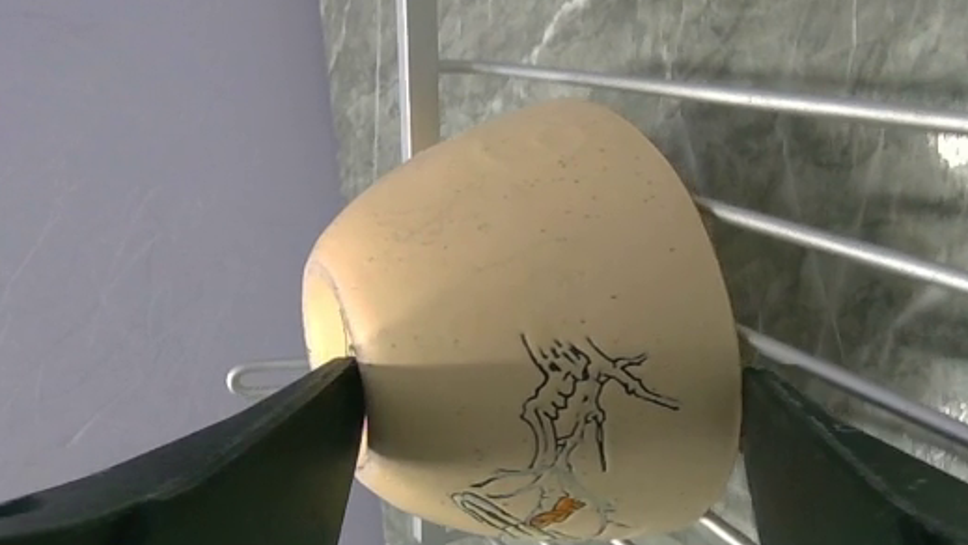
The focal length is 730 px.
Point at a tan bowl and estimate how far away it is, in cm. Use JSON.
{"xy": [523, 293], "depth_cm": 13.7}
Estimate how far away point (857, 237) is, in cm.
17.2
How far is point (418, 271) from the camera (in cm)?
13.9
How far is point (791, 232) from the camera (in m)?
0.18
